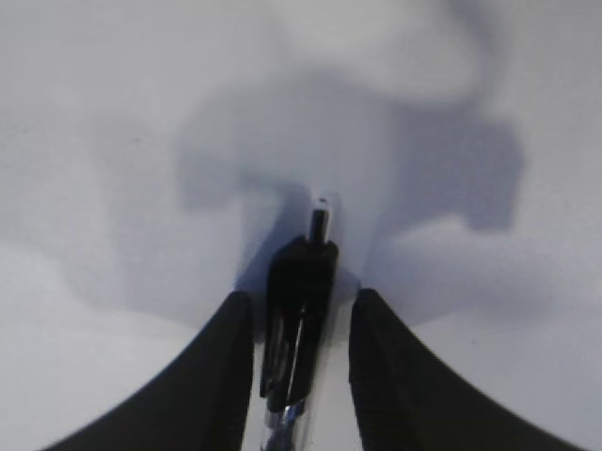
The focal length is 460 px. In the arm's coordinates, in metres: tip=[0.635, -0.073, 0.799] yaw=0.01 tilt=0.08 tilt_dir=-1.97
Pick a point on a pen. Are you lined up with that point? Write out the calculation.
Pen: at (301, 272)
Spot straight below the gripper: (298, 304)
Offset right in the image ~ 0.001 m
Offset up in the image ~ 0.015 m
Image right, in the arm's axes = (cos(yaw), sin(yaw)) = (cos(0.01), sin(0.01)) = (1.000, 0.010)
Image up, in the arm's axes = (-sin(yaw), cos(yaw)) = (-0.010, 1.000)
Move = offset right * image right + offset up * image up = 0.001 * (1.000, 0.010) + 0.015 * (-0.010, 1.000) = (0.001, 0.015) m
New position = tip + move = (0.635, -0.073) + (0.001, 0.015) = (0.636, -0.058) m
Distance to move = sqrt(0.001**2 + 0.015**2) = 0.015 m
Lined up (within 0.02 m)? 0.015 < 0.02, so yes
